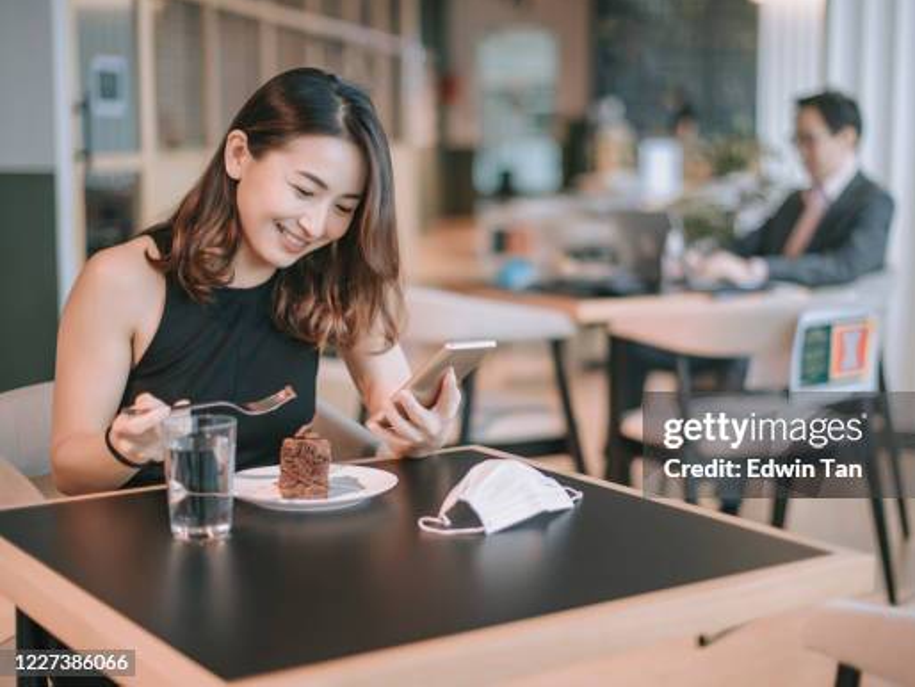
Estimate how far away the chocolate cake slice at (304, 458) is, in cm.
178.6
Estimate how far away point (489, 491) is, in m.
1.720
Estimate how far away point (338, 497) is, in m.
1.843
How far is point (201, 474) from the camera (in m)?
1.617
